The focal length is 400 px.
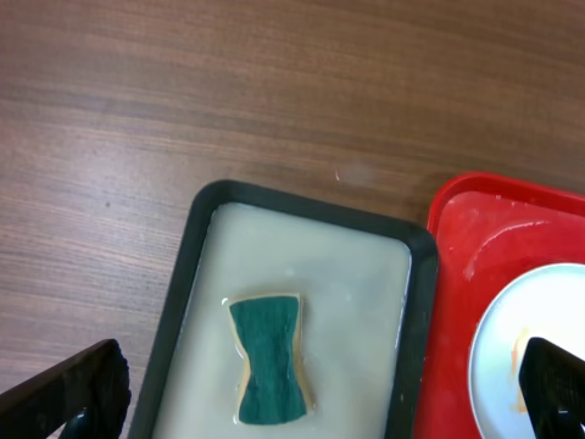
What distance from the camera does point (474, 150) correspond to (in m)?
0.352

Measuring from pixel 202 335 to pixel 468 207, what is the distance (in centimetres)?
24.6

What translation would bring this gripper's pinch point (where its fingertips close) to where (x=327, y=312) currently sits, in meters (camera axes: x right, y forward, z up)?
(0.021, 0.220, -0.041)

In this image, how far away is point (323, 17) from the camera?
37.4 cm

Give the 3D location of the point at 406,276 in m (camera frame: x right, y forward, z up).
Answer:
(0.095, 0.322, -0.047)

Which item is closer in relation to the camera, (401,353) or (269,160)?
(401,353)

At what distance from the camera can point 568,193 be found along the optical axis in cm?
32.8

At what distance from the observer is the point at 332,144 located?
34.8 centimetres

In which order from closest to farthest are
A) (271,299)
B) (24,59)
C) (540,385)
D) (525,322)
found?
(540,385)
(271,299)
(525,322)
(24,59)

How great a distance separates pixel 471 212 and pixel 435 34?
180mm

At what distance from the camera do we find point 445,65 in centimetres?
36.8

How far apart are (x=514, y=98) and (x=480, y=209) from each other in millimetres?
122

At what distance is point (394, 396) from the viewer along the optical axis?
0.979 feet

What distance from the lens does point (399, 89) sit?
0.361m

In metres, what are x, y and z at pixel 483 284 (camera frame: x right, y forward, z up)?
(0.163, 0.324, -0.056)

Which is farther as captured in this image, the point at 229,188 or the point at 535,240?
the point at 535,240

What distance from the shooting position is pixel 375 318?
1.034 ft

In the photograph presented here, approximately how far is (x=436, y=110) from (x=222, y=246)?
230mm

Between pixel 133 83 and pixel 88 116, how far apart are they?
4.7cm

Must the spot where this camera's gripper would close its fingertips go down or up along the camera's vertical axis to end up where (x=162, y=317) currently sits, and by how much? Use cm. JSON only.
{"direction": "down", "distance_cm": 3.4}

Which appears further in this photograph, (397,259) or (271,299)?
(397,259)

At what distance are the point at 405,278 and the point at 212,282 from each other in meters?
0.156

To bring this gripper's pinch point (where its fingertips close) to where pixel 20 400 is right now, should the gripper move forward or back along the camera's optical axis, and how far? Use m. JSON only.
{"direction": "back", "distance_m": 0.025}

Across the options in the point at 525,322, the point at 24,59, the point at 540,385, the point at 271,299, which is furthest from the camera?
the point at 24,59

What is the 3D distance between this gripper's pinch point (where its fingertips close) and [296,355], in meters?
0.216

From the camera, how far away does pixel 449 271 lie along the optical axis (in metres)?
0.325

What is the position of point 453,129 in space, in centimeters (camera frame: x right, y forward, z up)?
(15.0, 35.5, 8.3)
